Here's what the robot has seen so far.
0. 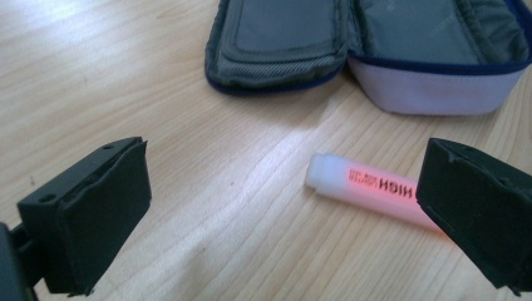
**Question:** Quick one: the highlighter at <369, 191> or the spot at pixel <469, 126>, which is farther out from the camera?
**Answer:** The spot at pixel <469, 126>.

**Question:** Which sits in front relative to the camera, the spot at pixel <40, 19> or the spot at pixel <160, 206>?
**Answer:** The spot at pixel <160, 206>.

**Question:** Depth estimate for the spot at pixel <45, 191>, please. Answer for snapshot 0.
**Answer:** ~2.2in.

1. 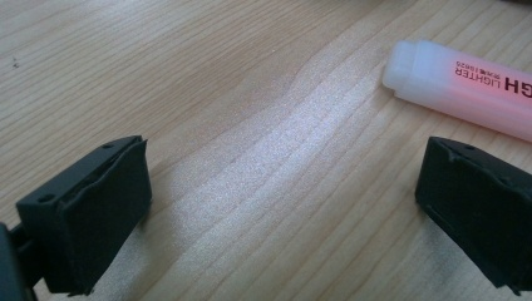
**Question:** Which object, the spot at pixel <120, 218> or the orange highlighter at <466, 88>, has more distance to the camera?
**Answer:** The orange highlighter at <466, 88>.

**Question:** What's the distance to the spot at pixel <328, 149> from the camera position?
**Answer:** ~4.1in.

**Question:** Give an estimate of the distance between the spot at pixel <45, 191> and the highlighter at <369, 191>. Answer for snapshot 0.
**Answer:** ~5.6in.

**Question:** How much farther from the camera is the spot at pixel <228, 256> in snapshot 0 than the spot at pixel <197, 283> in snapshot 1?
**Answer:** 2.2in.

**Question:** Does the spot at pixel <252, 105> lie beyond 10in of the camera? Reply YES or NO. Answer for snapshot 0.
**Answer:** NO.

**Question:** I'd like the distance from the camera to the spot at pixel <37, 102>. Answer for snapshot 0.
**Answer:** ~7.1in.

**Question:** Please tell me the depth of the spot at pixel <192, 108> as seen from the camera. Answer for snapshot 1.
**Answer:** ~4.3in.

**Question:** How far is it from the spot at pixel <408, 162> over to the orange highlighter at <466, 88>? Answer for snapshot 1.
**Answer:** ~1.3in.

